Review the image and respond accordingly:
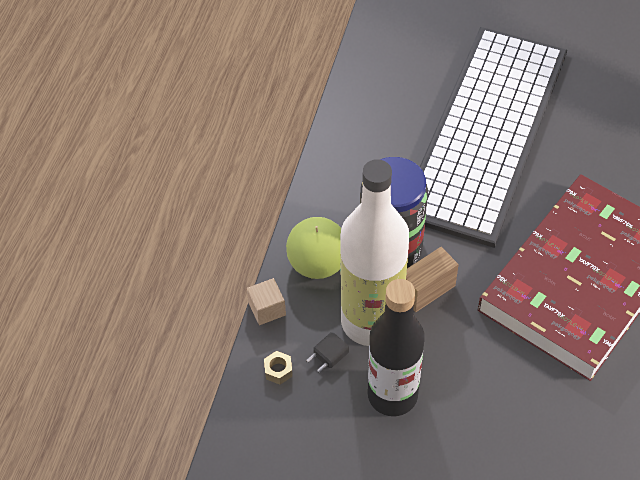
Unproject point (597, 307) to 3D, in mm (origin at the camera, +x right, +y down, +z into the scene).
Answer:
(335, 81, 1428)

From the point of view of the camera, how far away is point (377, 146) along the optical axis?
5.301 ft

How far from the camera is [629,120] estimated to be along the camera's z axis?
5.361 ft

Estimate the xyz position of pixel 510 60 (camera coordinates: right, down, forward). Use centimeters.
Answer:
(27.0, -25.5, 167.7)

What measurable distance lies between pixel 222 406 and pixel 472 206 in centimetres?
41.8

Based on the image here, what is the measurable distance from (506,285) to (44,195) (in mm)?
1241

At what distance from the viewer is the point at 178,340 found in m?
2.20

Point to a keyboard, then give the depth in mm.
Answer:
(488, 134), 1603 mm

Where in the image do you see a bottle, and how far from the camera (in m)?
(371, 253), 1.281 m

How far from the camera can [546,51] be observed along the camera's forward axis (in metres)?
1.69

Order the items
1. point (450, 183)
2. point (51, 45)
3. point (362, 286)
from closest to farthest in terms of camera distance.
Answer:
point (362, 286) < point (450, 183) < point (51, 45)

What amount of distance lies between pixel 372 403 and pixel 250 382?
14.9cm

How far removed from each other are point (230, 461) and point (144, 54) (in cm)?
144.4

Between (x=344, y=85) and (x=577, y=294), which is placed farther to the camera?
(x=344, y=85)

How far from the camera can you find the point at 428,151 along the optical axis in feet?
5.22

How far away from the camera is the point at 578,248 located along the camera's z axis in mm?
1477

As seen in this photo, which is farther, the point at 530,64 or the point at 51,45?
the point at 51,45

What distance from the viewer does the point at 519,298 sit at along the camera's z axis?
4.715 feet

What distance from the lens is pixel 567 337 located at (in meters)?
1.41
